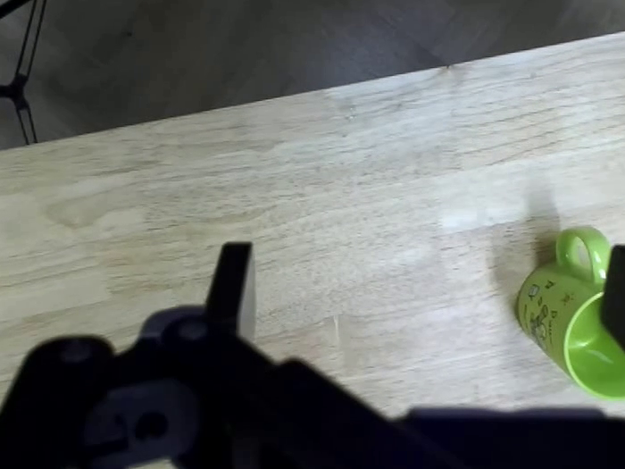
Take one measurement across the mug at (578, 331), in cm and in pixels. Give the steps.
Physical span ≈ 11.9 cm
Edge pixels: (555, 251), (597, 396)
Apparent span = √((597 - 555)² + (396 - 251)²) = 151 px
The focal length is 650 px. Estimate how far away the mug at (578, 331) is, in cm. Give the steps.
Depth = focal length × physical span / apparent span = 650 × 11.9 / 151 = 51.2 cm
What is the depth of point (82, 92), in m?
1.193
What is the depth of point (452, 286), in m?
0.558
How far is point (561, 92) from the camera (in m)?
0.539
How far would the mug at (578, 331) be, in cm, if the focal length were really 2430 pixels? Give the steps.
Depth = focal length × physical span / apparent span = 2430 × 11.9 / 151 = 191.5 cm
